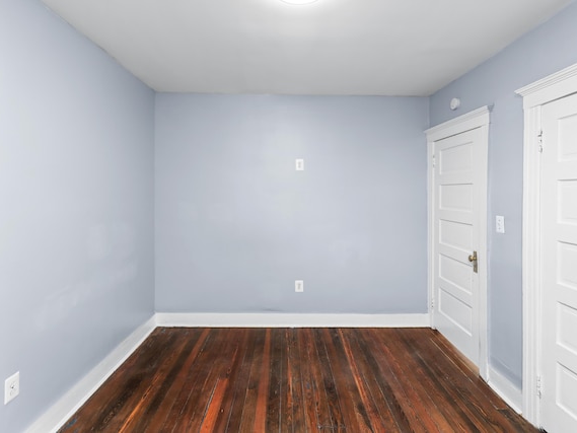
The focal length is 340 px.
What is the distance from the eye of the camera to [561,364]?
6.28 ft

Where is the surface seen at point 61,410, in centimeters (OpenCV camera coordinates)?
(-138, 118, 211)

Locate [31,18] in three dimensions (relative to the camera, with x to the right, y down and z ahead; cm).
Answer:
(-138, -106, 186)

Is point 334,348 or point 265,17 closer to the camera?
point 265,17

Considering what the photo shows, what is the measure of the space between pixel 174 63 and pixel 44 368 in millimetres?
2288

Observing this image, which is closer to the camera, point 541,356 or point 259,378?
point 541,356

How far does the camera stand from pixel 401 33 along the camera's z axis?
2209mm

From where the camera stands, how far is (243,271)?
3.66m

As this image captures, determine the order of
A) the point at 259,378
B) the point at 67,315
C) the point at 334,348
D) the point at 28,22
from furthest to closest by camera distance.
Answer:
the point at 334,348, the point at 259,378, the point at 67,315, the point at 28,22

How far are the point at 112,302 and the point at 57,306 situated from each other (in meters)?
0.70

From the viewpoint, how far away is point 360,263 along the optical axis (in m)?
3.66

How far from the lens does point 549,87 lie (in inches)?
75.3

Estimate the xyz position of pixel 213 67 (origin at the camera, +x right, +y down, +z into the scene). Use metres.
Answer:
(-0.62, -1.23, 2.83)

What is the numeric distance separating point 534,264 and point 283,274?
7.41 feet

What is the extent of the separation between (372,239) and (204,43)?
8.00ft

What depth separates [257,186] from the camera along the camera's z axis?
3.63 metres

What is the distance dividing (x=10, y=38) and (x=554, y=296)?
322cm

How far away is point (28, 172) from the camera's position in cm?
185

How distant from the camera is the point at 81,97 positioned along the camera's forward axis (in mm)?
2313

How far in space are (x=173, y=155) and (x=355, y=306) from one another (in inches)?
98.7

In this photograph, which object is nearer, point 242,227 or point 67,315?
point 67,315

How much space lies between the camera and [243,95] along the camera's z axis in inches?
141

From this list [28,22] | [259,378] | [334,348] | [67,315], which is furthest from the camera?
[334,348]
